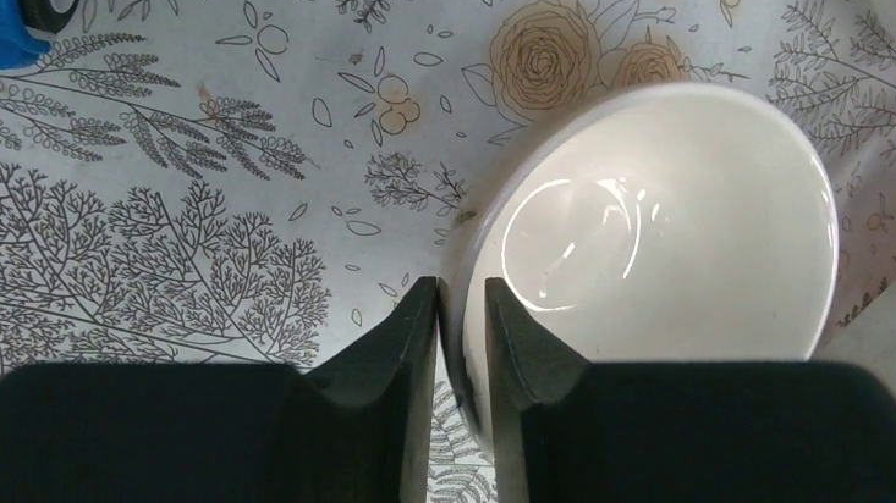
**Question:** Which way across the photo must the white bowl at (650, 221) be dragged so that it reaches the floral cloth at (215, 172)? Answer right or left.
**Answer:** Left

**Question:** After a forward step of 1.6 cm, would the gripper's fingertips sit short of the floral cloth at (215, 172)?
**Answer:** Yes

